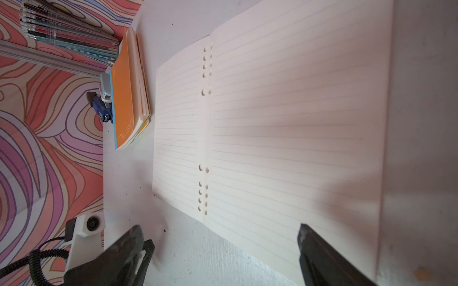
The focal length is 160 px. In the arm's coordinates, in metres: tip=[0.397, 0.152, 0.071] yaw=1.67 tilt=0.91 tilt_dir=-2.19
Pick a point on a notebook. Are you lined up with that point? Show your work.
Notebook: at (271, 95)
Spot straight below the gripper: (270, 211)
Offset right in the image: about 0.005 m
Offset up in the image: about 0.092 m
Image right, in the arm's axes = (cos(yaw), sin(yaw)) = (cos(1.67), sin(1.67)) = (-0.099, 0.995)
Image up, in the arm's axes = (-sin(yaw), cos(yaw)) = (-0.995, -0.099)
Move = offset right * image right + offset up * image up = 0.005 * (-0.099, 0.995) + 0.092 * (-0.995, -0.099) = (-0.092, -0.004) m
Target = tip + move = (0.397, 0.152) + (-0.092, -0.004) = (0.305, 0.148) m
Distance to move = sqrt((-0.092)^2 + (-0.004)^2) = 0.092 m
Lined up (within 0.02 m)? 0.092 >= 0.02, so no
